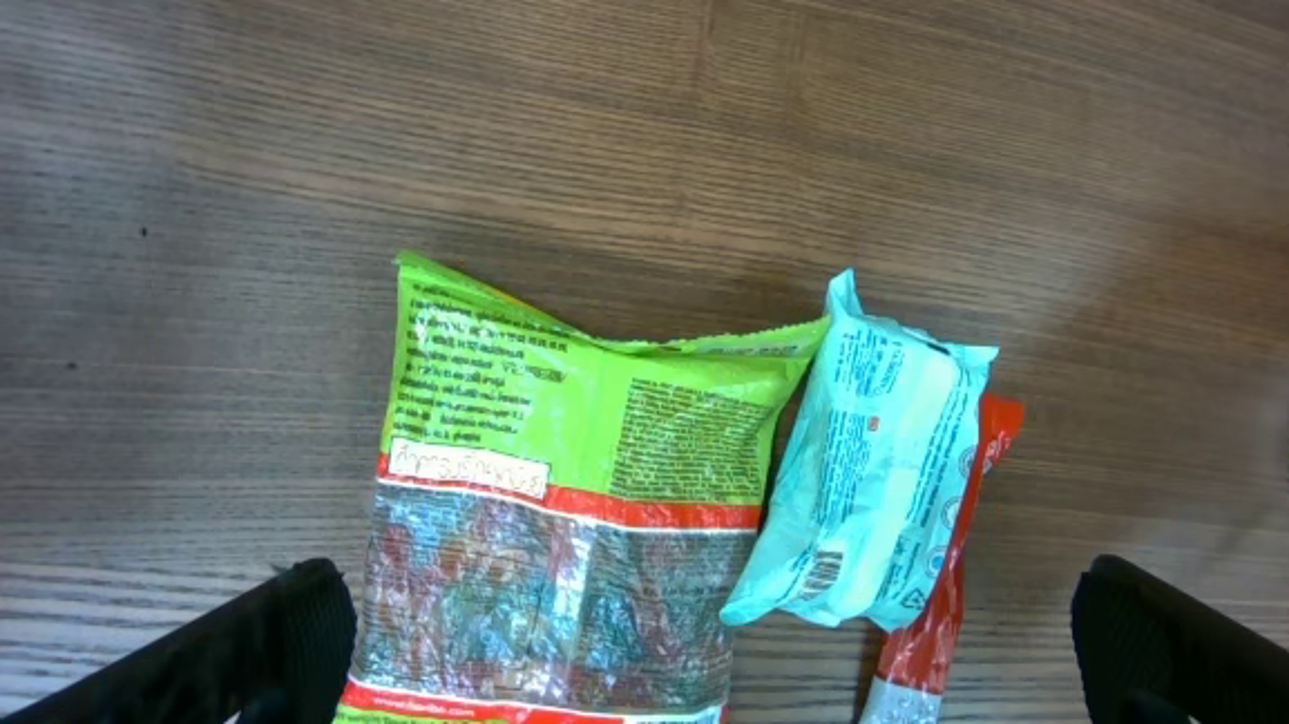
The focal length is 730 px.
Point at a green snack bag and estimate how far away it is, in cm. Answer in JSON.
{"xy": [573, 459], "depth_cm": 23.0}
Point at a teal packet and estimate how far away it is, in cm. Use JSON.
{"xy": [845, 561], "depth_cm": 24.8}
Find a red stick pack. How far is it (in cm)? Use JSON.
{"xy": [910, 682], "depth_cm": 28.3}
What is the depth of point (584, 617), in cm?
23.5
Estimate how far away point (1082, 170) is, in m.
0.31
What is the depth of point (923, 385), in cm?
25.4
